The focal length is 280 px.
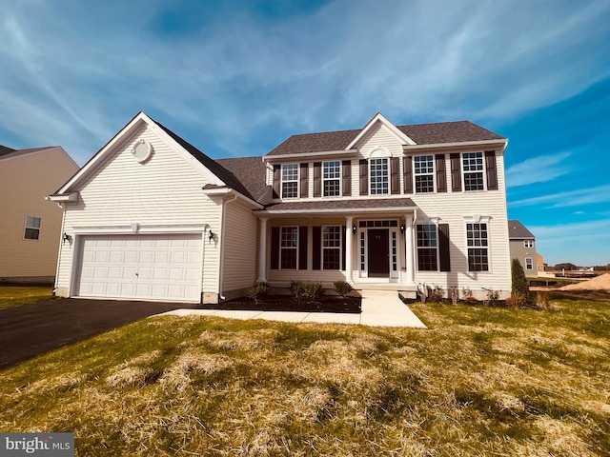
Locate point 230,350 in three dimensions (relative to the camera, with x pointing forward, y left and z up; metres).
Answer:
(4.98, 1.34, -2.19)

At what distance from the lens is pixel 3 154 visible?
18.5 meters

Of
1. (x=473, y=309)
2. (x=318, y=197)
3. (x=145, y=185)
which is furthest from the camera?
(x=318, y=197)

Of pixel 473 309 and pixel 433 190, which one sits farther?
pixel 433 190

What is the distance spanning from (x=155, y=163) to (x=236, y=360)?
987 cm

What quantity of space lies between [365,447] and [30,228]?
2415 cm

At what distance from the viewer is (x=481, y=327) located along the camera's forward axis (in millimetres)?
6758

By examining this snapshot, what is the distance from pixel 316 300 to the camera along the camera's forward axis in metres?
10.9

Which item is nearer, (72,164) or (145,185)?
(145,185)

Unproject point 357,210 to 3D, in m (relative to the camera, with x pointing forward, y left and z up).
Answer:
(11.97, -2.28, 0.76)

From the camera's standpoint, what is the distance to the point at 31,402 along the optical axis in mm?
3457

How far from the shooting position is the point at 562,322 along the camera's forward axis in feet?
24.9

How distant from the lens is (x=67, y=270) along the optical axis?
1166 cm

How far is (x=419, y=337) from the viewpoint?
5.82 meters

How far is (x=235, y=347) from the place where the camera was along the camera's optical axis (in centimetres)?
511

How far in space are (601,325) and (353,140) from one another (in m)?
11.1

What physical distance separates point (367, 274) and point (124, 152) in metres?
12.0

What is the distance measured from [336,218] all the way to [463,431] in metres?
11.0

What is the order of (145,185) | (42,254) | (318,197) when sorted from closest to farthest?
(145,185), (318,197), (42,254)

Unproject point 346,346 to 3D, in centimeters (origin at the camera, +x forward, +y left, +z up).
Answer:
(516, -77, -219)

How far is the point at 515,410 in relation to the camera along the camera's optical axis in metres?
3.26

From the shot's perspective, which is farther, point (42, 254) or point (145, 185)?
point (42, 254)

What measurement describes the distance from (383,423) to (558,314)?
8860mm
